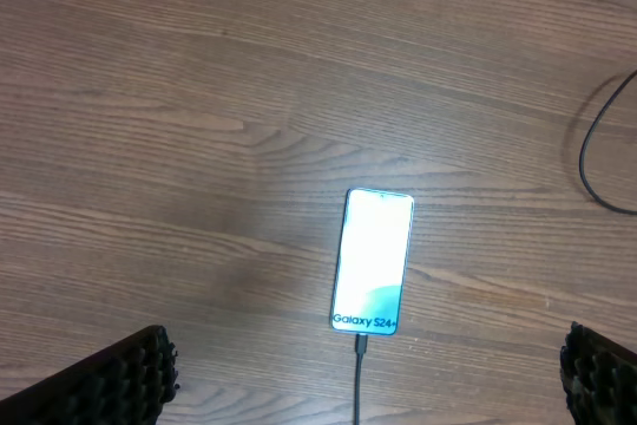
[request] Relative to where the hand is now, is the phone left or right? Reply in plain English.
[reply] Right, I think.
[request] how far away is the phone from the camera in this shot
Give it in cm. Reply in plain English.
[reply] Somewhere near 42.6 cm.
